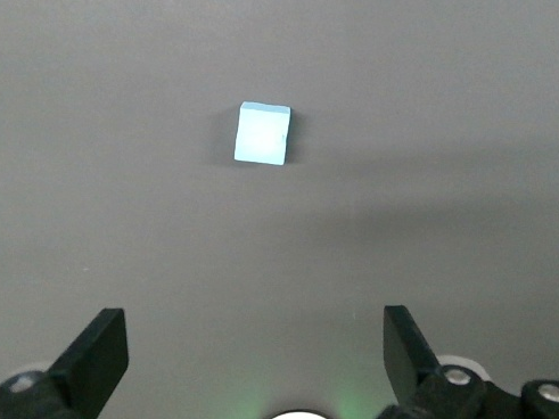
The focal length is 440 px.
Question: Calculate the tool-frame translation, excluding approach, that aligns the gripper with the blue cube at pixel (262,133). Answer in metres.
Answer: Left: 0.016 m and up: 0.072 m.

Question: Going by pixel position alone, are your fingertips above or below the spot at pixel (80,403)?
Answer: Above.

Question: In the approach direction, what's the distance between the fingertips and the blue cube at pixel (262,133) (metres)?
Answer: Approx. 0.359 m.

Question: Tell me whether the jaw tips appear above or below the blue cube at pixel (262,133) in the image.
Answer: Below.

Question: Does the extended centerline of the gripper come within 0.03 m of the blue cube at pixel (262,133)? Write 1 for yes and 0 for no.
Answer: 0

